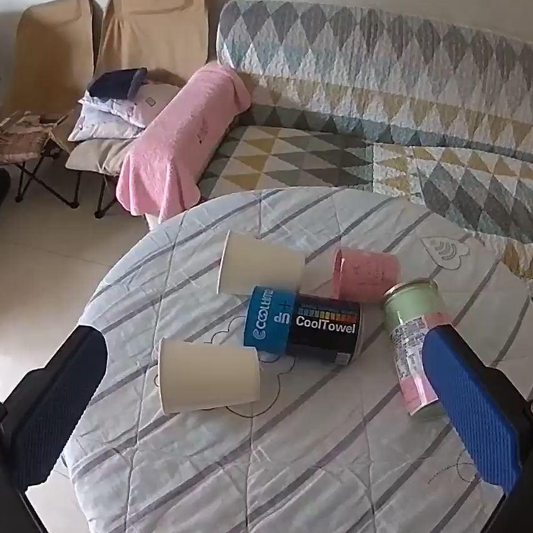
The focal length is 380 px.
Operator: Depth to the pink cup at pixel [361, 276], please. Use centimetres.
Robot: About 38.5 centimetres
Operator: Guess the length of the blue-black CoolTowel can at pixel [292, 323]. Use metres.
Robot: About 0.109 metres
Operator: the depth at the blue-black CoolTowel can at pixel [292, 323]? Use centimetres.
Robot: About 34.4 centimetres
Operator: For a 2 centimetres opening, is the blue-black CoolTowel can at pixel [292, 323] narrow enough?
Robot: No
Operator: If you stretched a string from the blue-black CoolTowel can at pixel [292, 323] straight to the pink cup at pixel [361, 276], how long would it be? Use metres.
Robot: About 0.093 metres
